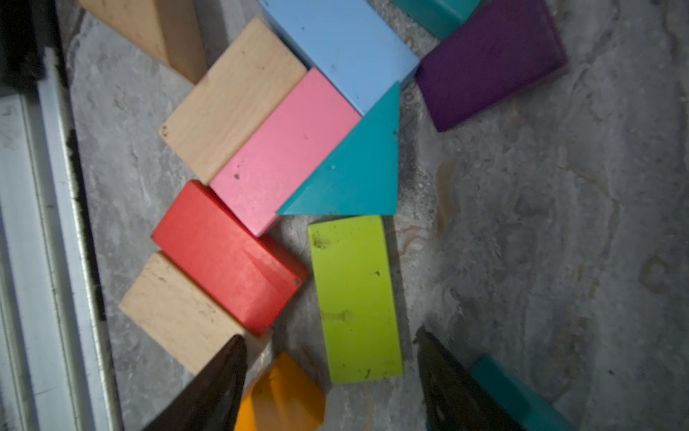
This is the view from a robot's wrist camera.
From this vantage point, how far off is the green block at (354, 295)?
About 9.3 centimeters

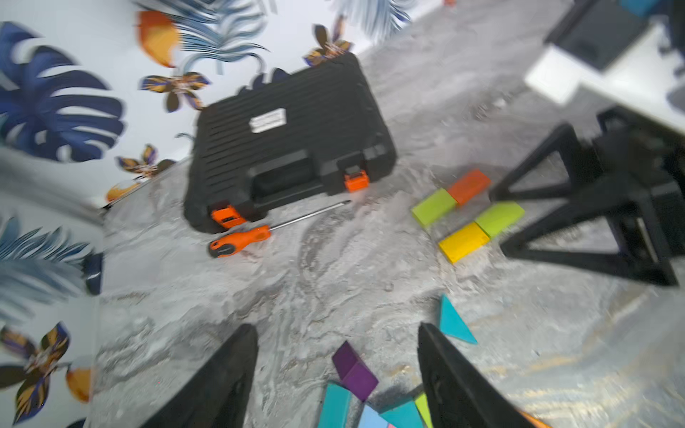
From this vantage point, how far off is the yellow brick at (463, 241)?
About 33.4 centimeters

